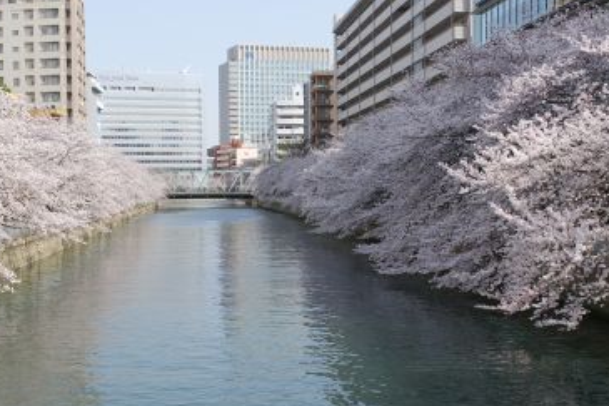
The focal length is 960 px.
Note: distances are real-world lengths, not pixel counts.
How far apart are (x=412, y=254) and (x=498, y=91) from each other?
972 centimetres

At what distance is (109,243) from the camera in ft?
233

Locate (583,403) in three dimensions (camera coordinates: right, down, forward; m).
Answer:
(5.54, 4.01, 19.54)

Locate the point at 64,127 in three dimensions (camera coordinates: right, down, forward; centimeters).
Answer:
(-1791, -560, 7094)

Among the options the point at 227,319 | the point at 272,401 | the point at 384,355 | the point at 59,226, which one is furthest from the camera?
the point at 59,226

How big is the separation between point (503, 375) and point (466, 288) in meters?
11.9

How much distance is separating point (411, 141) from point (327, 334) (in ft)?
50.3

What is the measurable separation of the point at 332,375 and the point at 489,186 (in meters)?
9.12

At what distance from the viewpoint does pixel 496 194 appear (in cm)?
2956

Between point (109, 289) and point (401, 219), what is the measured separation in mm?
13309

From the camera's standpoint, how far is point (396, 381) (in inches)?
840

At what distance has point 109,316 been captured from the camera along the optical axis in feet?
103

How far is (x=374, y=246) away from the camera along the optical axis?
49385 mm

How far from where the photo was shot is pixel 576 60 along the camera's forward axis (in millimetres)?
33446

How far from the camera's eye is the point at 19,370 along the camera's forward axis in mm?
22377

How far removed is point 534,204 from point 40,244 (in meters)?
35.2

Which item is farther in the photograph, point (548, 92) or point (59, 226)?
point (59, 226)

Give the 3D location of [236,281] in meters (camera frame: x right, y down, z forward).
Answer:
(-3.05, 3.49, 42.54)

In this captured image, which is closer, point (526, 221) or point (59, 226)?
point (526, 221)

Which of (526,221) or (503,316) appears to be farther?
(503,316)

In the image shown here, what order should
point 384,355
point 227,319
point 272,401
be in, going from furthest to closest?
point 227,319 → point 384,355 → point 272,401

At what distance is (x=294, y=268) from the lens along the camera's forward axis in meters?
48.6

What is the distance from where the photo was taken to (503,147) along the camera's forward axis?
2857 cm
